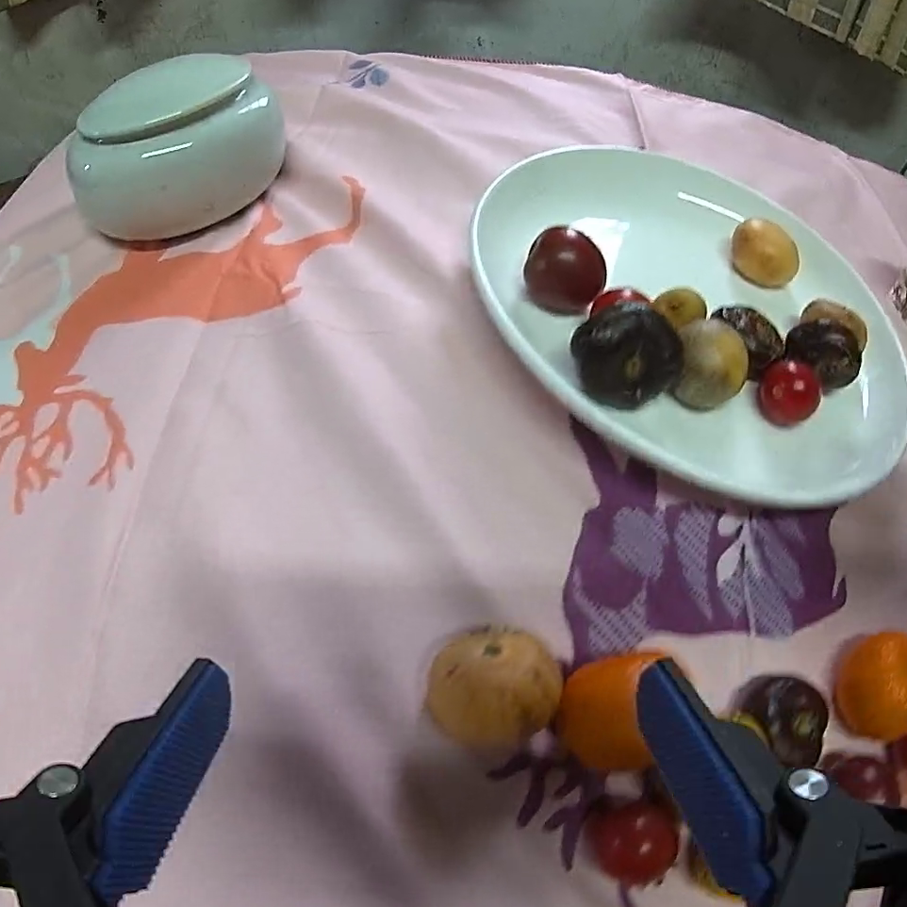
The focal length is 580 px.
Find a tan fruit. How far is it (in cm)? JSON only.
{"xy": [493, 686], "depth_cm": 16.1}
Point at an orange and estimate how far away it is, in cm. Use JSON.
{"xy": [606, 710], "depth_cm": 15.9}
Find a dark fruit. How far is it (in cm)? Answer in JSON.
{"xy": [785, 721], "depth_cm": 16.9}
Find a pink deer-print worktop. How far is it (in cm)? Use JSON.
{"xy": [290, 493], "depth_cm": 22.0}
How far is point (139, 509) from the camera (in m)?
0.213
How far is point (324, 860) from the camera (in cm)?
16.3
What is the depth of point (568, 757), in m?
0.183
